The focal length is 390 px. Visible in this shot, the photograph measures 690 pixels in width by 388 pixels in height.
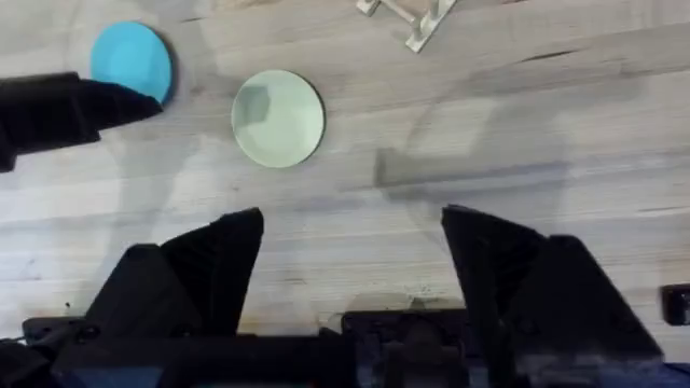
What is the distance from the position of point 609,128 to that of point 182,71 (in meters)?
0.49

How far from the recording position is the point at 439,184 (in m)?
0.45

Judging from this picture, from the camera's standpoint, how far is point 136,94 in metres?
0.30

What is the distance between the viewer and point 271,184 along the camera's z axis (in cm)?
49.0

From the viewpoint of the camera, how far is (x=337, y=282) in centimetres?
49.5

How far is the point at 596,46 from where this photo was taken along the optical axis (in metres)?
0.40

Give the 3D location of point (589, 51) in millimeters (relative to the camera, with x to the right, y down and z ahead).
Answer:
(241, -139, 397)

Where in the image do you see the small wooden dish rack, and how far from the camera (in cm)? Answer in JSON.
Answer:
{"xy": [415, 21], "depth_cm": 42.0}

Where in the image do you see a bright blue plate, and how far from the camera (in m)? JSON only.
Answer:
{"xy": [130, 58], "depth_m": 0.494}

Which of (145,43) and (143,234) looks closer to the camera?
(145,43)

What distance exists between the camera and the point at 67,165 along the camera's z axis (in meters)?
0.54

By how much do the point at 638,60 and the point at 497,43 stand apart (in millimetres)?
136

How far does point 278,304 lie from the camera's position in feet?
1.70

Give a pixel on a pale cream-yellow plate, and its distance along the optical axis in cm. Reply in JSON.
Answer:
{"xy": [278, 116], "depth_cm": 47.2}

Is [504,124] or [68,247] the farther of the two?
[68,247]

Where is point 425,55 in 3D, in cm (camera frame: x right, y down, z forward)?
(8.2, -14.5, 42.9)

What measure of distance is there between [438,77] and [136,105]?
295mm

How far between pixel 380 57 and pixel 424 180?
0.15 meters

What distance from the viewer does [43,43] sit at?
51.9cm
